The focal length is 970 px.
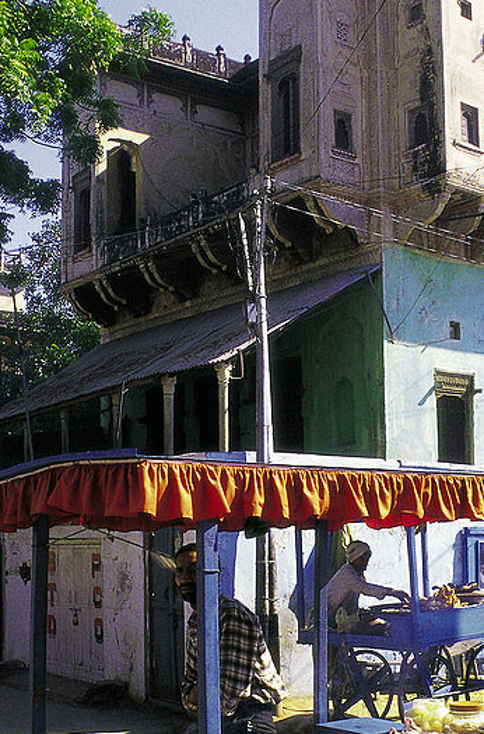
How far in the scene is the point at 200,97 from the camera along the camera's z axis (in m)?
24.7

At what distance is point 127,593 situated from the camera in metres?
13.3

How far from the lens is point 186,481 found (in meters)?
3.47

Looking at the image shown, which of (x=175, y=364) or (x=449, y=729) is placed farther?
(x=175, y=364)

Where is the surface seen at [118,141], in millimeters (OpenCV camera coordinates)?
(-2911, -5223, 23442)

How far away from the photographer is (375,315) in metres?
17.9

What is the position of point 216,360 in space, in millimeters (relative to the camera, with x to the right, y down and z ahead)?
(-416, -88, 15591)

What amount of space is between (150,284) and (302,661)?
11.9 meters

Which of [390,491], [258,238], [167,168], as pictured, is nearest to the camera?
[390,491]

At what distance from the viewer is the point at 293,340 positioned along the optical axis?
64.0 feet

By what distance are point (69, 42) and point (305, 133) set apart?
15.0 ft

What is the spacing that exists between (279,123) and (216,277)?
11.7 ft

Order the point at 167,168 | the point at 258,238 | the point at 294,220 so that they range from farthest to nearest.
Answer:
the point at 167,168
the point at 294,220
the point at 258,238

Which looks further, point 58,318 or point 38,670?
point 58,318

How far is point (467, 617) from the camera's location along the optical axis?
10063 millimetres

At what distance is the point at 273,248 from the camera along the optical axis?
1922 cm

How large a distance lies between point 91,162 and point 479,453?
10.1 meters

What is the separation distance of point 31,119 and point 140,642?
9.40m

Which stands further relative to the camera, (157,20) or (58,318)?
(58,318)

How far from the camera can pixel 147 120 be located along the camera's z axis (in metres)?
23.7

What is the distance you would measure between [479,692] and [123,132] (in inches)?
611

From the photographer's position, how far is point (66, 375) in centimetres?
2318

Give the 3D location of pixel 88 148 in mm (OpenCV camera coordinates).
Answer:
(-2991, -4203, 19453)
